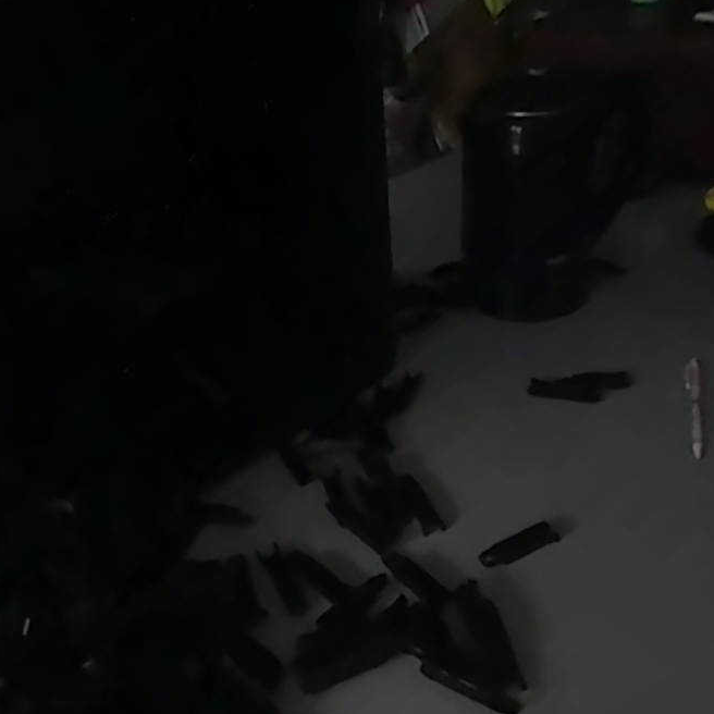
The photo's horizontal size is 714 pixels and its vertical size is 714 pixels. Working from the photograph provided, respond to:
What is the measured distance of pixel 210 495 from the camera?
60.6 cm

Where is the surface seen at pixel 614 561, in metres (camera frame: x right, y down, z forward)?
(0.200, 0.159, 0.563)

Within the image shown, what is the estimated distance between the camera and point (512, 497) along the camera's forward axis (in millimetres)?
601

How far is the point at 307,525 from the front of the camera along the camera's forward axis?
574 mm

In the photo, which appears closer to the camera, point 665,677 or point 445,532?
point 665,677

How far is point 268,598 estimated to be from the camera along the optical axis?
0.515m

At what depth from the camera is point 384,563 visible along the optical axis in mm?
542

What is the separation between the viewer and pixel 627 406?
2.216 ft

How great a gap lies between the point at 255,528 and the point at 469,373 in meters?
0.274

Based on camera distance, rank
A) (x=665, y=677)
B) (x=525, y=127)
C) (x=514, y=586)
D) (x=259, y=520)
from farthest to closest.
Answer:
(x=525, y=127), (x=259, y=520), (x=514, y=586), (x=665, y=677)

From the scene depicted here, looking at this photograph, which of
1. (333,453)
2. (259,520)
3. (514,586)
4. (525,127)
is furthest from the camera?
(525,127)

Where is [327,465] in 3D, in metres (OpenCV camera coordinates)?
(-0.027, 0.096, 0.630)

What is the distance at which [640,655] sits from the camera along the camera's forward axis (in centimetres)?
48.5

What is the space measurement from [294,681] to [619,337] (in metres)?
0.520

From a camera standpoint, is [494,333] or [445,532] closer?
[445,532]

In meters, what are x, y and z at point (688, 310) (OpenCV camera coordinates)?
(0.410, -0.057, 0.902)

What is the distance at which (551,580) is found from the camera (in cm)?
53.2

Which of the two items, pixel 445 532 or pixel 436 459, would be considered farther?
pixel 436 459

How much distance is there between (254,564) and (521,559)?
20.3cm

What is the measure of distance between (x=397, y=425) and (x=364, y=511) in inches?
4.18

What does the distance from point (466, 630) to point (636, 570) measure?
162mm

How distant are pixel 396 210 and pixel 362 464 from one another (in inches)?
17.41

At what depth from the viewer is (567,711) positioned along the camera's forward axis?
443 millimetres
